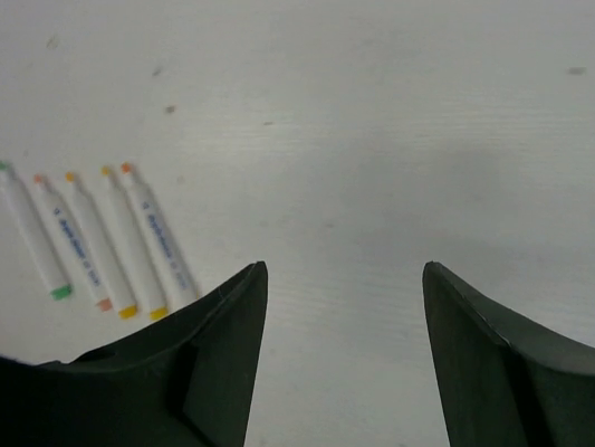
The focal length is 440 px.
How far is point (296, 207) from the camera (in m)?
0.27
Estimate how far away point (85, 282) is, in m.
0.30
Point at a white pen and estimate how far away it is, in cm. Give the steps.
Pixel: (53, 202)
Edge pixels: (38, 174), (109, 309)
Apparent span = √((109 − 38)² + (309 − 174)²) = 153 px
True span ≈ 11.3 cm
Distance = focal length × true span ÷ apparent span = 440 × 11.3 ÷ 153 = 32.5 cm
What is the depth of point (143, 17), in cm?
28.8
